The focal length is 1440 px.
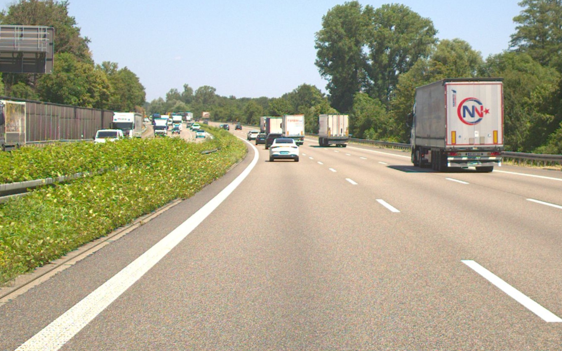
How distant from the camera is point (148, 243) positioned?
20652mm

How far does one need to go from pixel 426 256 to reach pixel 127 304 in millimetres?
6149

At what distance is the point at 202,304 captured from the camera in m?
13.2

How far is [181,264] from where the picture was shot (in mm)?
17231

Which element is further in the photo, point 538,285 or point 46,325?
point 538,285

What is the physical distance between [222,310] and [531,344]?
327 cm

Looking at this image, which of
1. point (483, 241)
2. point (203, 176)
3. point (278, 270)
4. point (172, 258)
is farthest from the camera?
point (203, 176)

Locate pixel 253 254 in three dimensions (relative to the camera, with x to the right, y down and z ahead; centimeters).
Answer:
(-36, 101, 1859)

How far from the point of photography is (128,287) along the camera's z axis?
48.0ft

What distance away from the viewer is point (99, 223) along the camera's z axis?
2149 centimetres

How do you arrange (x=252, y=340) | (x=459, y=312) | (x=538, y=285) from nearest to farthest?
(x=252, y=340) < (x=459, y=312) < (x=538, y=285)

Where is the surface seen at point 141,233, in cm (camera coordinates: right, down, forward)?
(-216, 89, 2247)

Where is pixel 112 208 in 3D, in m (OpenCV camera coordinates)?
(-2.72, 0.53, 23.43)

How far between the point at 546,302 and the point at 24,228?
24.9 feet

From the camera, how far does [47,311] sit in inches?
495

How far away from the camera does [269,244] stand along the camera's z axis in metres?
20.4

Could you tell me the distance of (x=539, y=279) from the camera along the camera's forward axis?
15.4 metres

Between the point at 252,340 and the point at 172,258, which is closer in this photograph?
the point at 252,340

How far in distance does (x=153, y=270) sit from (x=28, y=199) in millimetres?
5531

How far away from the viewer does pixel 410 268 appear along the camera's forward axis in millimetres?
16743

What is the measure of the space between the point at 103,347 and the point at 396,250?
9.40 metres

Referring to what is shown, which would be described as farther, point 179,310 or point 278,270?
point 278,270

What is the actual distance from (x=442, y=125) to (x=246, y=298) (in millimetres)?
54816
